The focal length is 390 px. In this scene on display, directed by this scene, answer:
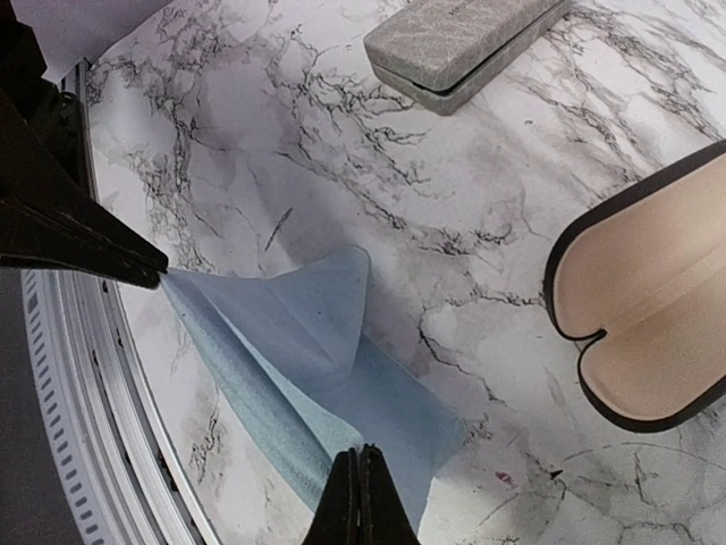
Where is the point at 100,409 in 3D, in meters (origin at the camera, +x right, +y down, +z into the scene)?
(-0.173, 0.095, 0.218)

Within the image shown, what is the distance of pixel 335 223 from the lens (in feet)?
0.699

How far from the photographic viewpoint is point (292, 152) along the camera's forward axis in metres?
0.238

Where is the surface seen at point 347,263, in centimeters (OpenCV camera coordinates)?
(-0.3, -0.3, 20.2)

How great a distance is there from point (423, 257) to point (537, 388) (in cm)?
8.5

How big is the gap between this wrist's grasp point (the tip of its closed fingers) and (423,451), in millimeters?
75

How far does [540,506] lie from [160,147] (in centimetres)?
34.4

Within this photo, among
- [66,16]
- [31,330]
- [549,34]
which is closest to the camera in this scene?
[549,34]

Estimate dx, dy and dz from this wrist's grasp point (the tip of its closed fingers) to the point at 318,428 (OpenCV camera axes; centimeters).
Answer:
(-1.1, -0.9, 0.7)

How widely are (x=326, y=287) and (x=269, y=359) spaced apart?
0.079 m

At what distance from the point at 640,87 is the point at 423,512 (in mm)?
282

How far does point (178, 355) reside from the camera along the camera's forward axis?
0.693ft

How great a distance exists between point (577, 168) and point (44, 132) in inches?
10.10

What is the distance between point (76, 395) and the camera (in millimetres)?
225

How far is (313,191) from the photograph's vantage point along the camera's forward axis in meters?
0.223

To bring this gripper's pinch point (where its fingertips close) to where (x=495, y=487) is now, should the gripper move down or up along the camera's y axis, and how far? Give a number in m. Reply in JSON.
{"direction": "down", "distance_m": 0.046}

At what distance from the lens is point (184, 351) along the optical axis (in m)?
0.211

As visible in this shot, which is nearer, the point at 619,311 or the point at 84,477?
the point at 619,311

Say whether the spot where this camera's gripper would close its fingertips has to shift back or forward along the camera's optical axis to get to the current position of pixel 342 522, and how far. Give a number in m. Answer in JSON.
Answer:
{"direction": "back", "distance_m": 0.031}

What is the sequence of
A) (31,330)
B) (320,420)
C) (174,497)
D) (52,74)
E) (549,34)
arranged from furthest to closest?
1. (52,74)
2. (31,330)
3. (549,34)
4. (174,497)
5. (320,420)

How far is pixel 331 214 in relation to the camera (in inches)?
8.48

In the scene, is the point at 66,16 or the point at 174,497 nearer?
the point at 174,497

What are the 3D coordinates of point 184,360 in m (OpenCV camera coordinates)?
(-0.098, 0.053, 0.209)

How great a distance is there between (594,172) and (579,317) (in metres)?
0.090

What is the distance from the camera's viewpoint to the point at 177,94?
0.298 m

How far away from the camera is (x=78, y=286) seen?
25.7 centimetres
